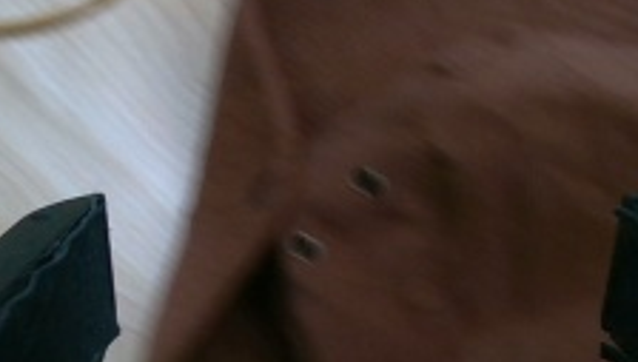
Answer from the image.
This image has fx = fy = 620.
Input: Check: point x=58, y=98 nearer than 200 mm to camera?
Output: no
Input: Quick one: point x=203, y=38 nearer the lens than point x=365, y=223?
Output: no
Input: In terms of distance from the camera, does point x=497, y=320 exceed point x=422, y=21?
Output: no
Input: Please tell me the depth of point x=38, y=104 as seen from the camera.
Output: 248 mm
